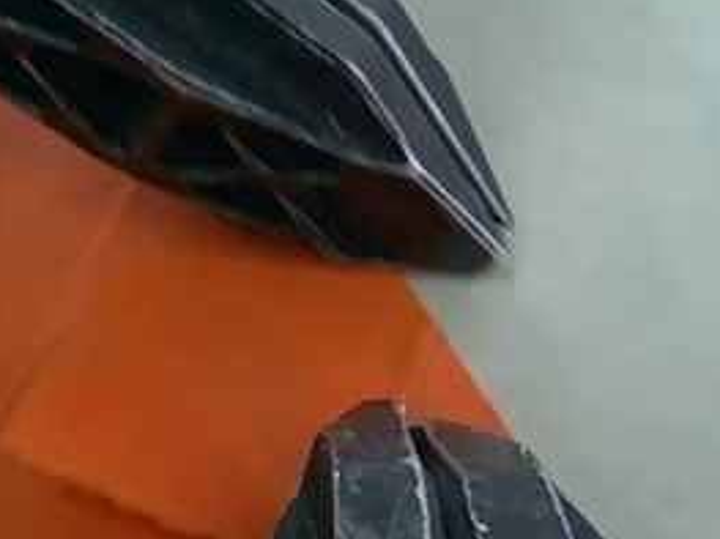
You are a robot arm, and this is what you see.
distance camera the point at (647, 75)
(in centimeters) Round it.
Approx. 15 cm
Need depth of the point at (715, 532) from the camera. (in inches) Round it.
Approx. 4 in
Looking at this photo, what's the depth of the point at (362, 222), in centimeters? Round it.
Approx. 12 cm
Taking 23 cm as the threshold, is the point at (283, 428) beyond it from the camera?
No
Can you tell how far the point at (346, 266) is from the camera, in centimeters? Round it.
Approx. 12 cm
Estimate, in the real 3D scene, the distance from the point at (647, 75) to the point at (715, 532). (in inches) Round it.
Approx. 3 in
